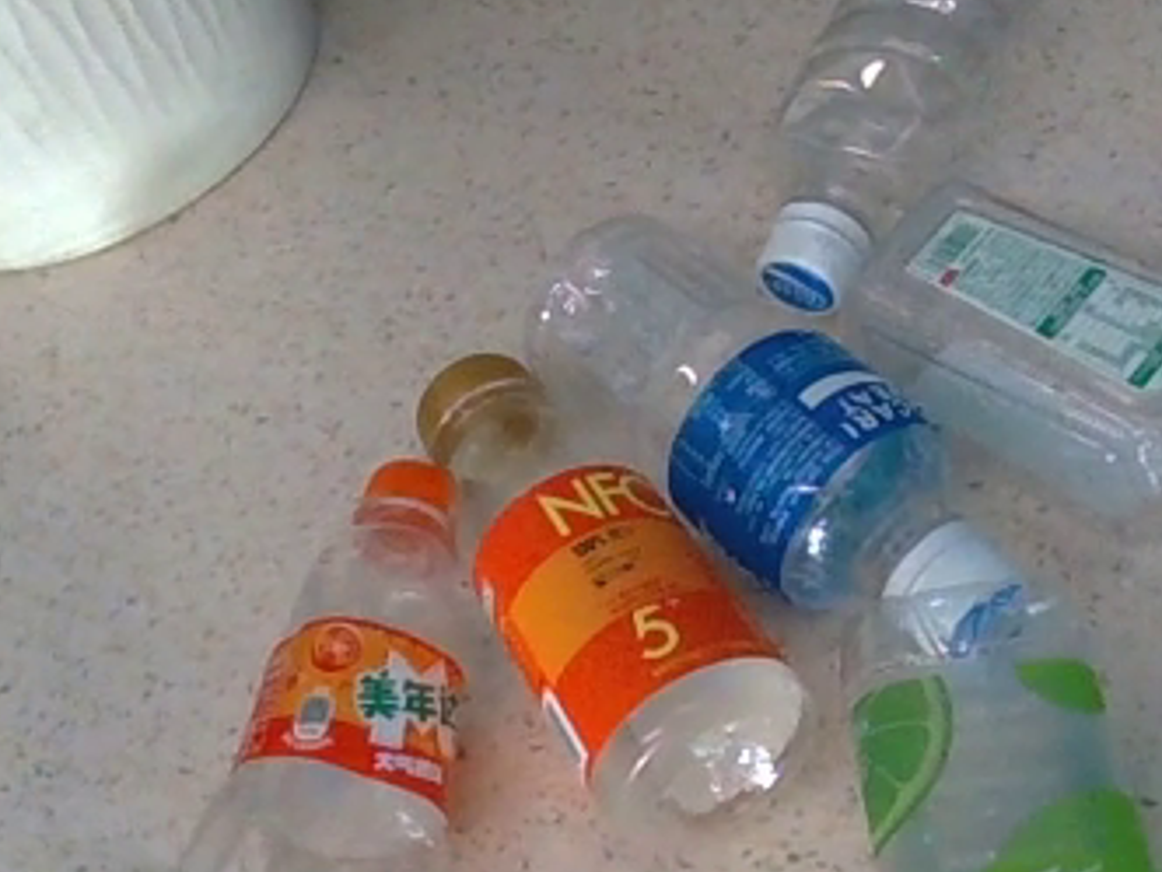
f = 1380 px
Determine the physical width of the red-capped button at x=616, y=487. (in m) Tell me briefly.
I can't tell, because I don't see any red-capped button.
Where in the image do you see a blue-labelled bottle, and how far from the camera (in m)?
x=796, y=453, 0.344 m
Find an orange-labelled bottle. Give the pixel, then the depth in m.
x=351, y=744, 0.338 m
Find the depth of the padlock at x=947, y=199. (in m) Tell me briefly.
This image doesn't seem to have a padlock in it.
